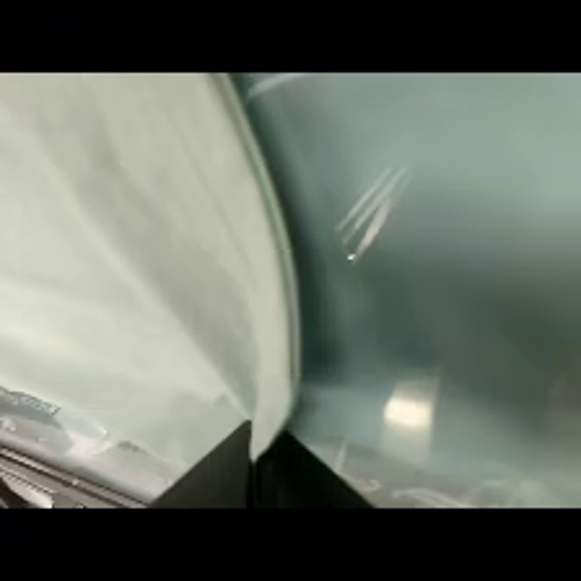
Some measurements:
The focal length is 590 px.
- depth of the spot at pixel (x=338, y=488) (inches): 5
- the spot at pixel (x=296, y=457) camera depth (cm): 16
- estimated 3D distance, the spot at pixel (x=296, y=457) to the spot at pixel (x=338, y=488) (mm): 19
